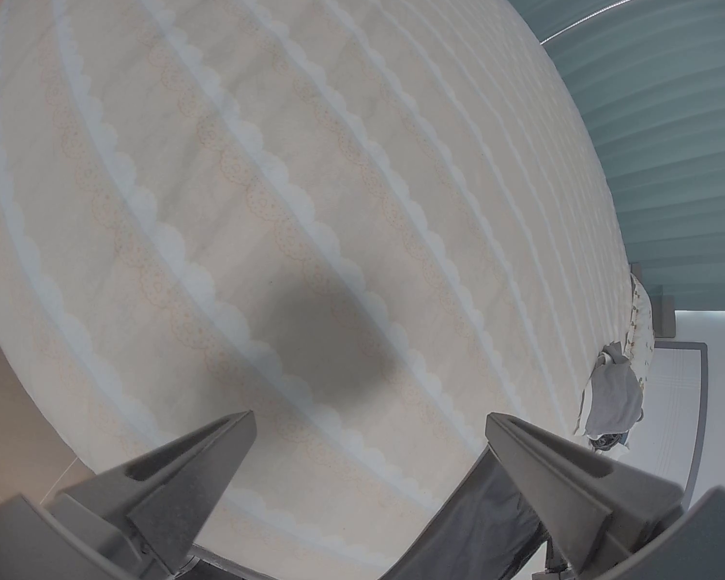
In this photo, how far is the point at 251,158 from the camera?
0.140 m

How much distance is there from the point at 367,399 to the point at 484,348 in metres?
0.135

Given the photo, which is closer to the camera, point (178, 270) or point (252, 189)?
point (178, 270)

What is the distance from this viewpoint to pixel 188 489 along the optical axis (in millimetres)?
44

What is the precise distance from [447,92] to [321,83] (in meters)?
0.157

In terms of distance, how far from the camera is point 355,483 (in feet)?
0.522

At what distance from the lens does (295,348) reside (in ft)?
0.484

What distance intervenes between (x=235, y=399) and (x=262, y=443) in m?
0.033

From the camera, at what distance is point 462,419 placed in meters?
0.215

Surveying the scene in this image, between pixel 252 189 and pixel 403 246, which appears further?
pixel 403 246

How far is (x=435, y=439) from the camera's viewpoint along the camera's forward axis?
0.198 m

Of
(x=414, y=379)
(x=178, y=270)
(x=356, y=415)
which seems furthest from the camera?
(x=414, y=379)

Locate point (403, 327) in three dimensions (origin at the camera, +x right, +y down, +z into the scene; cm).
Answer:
(3.0, 2.8, 18.5)

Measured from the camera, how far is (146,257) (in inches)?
4.35

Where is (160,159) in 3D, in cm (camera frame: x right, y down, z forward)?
(-11.8, -7.7, 11.3)

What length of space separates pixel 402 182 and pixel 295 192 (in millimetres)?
88

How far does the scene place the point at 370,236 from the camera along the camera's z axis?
176 mm

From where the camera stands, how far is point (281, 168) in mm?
148

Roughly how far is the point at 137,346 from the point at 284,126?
0.530 feet

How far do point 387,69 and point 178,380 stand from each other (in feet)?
0.973

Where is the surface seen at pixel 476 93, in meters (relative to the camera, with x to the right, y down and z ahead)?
(0.147, -0.257, 0.260)

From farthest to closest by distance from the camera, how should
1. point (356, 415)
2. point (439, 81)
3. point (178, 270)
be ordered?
point (439, 81) > point (356, 415) > point (178, 270)

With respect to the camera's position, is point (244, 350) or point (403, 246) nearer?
point (244, 350)
